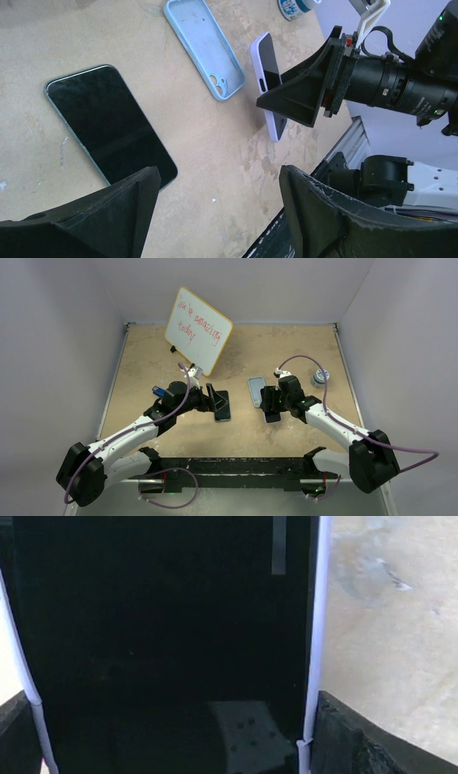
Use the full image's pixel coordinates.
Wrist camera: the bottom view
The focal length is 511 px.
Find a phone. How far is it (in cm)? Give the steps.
Position in the image: (157, 641)
Edge pixels: (15, 660), (321, 648)
Span in pixels = √((321 − 15)² + (660 − 648)²) = 306 px
Physical span ≈ 7.3 cm
Distance = focal length × physical span ÷ span in pixels = 511 × 7.3 ÷ 306 = 12.2 cm
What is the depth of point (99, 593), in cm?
11.3
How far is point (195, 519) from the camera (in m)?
0.105
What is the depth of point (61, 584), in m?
0.112
